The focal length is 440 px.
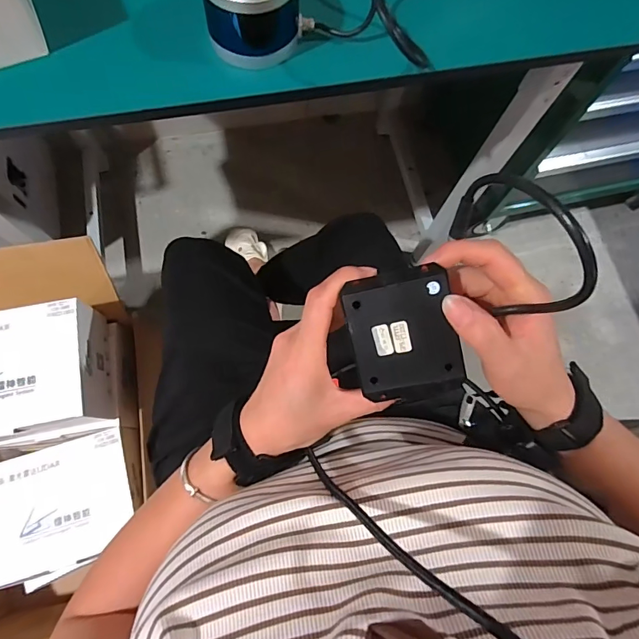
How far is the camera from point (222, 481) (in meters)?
0.318

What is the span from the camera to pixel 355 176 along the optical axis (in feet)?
4.221

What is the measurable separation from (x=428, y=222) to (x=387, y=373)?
908 mm

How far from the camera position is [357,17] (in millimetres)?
511

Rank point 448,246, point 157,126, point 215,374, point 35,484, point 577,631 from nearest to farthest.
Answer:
point 577,631, point 448,246, point 215,374, point 35,484, point 157,126

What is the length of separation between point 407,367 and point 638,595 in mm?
152

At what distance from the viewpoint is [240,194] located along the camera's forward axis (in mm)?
1268

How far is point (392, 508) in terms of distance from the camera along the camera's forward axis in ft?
0.826

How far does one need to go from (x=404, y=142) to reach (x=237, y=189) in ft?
1.618

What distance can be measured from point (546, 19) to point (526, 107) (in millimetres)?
113

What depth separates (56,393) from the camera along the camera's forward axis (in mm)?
689

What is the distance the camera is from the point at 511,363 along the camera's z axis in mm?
271

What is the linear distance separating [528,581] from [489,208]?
1.080m

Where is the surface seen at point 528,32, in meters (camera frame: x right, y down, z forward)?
(0.302, -0.416, 0.643)

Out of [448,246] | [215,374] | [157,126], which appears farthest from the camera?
[157,126]

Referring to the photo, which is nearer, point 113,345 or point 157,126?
point 113,345

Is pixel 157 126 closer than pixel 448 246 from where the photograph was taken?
No

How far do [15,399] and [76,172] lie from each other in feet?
2.528

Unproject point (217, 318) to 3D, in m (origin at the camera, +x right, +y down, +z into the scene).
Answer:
(-0.147, -0.002, 0.615)

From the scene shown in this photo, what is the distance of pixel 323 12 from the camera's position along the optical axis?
0.513 m

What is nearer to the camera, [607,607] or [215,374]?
[607,607]

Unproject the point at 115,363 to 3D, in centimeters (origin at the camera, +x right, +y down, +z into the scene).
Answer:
(-40.0, 8.5, 83.5)

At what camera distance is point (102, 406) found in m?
0.764
